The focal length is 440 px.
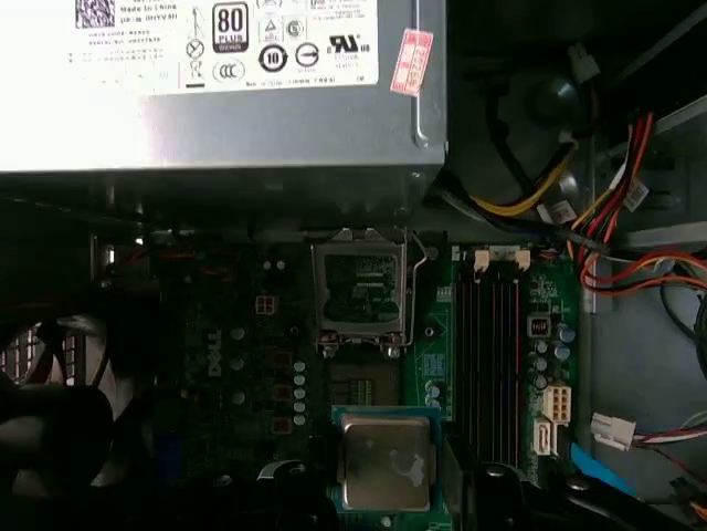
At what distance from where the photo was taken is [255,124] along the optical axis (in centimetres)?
10.4

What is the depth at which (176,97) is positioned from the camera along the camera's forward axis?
0.346ft

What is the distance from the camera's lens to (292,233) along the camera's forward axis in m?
0.256

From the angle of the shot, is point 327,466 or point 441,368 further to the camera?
point 441,368

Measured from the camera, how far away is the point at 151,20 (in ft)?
0.346

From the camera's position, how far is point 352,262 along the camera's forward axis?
0.804ft

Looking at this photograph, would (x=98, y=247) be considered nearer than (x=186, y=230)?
Yes

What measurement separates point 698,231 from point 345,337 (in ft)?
0.537

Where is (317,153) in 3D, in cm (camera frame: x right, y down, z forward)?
(-0.9, -2.8, 10.4)

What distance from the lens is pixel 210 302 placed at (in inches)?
9.82

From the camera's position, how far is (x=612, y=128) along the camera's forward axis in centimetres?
23.1

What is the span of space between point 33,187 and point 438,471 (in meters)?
0.157

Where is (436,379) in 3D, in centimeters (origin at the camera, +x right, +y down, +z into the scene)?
(4.6, 6.0, 24.3)

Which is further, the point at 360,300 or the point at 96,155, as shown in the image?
the point at 360,300

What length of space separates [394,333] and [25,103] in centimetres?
18.4

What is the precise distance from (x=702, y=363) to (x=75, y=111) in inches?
10.54

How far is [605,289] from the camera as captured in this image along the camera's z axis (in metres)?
0.225

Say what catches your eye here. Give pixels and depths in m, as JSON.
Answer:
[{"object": "power supply", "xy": [221, 121], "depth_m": 0.105}]
